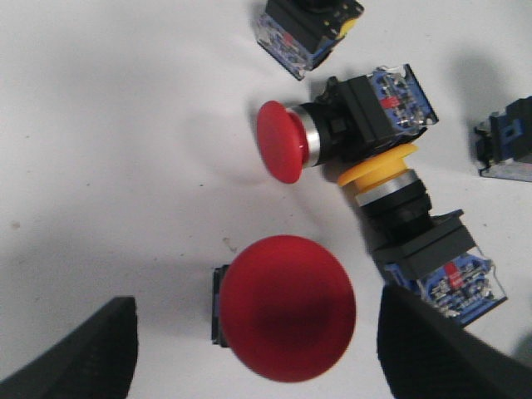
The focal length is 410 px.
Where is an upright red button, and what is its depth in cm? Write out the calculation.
Pixel: (288, 319)
Opposite edges: (236, 257), (339, 360)
Apparent size = √((339 - 236)² + (360 - 257)²) = 146 px
Physical size ≈ 3.9 cm
Depth = focal length · physical size / apparent size = 410 · 3.9 / 146 = 11.0 cm
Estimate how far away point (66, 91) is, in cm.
18.9
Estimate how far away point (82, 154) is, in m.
0.183
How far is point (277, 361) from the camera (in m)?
0.107
